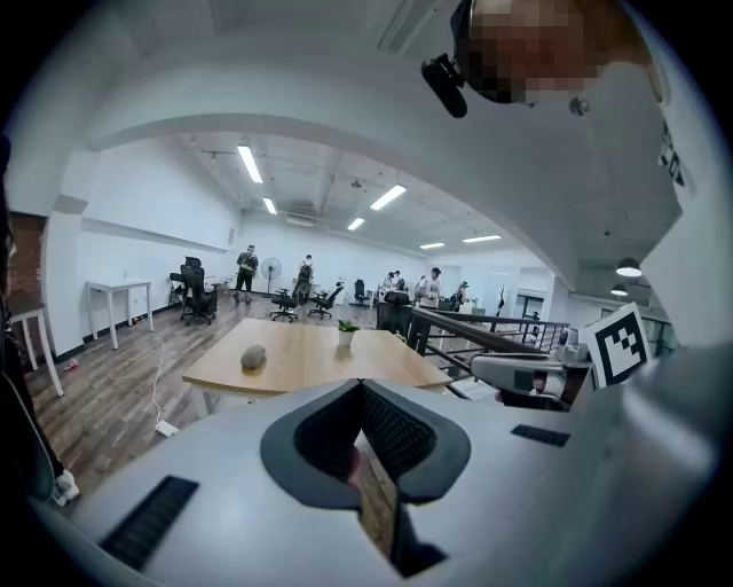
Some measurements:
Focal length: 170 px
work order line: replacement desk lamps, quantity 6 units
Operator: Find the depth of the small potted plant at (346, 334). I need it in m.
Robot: 1.01
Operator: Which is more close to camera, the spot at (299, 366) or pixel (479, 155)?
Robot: spot at (299, 366)
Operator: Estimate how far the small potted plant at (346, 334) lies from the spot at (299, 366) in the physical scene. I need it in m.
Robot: 0.36
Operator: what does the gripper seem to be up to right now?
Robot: probably approaching a table to handle something on it
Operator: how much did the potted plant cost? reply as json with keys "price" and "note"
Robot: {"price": null, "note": "can't tell the price from the photo"}
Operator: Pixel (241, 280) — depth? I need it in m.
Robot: 4.02
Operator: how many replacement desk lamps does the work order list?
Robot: 6 units
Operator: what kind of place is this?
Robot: a big open office or workshop space
